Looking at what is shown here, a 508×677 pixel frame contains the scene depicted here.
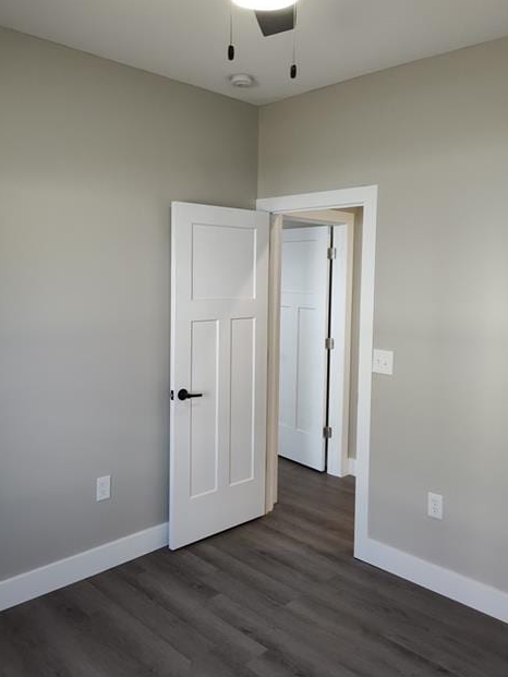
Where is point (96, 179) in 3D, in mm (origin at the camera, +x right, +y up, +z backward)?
(-806, 815, -2762)

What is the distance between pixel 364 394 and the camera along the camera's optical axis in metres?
3.08

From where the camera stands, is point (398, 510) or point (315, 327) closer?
point (398, 510)

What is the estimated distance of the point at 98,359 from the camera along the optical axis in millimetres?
2852

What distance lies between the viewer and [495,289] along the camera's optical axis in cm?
256

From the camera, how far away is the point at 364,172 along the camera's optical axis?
3026 millimetres

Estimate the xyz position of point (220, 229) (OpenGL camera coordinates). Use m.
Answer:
(-0.20, 0.64, -3.19)

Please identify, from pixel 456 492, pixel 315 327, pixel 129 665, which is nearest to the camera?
pixel 129 665

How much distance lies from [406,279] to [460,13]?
1217mm

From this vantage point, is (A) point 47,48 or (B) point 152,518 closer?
(A) point 47,48

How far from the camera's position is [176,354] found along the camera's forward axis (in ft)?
10.0

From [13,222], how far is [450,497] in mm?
2472

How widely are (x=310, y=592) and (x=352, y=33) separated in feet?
8.82

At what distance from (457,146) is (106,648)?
2.77 meters

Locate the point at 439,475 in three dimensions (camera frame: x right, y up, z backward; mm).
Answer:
(929, -684, -2822)

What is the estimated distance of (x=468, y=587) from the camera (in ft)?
9.04

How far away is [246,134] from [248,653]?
2.86 metres

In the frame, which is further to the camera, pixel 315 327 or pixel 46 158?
pixel 315 327

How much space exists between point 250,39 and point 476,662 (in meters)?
2.87

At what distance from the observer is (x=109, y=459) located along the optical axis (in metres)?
2.96

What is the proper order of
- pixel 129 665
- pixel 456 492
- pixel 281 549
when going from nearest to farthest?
pixel 129 665 < pixel 456 492 < pixel 281 549

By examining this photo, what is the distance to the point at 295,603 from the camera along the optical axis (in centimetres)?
276

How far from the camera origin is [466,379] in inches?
106
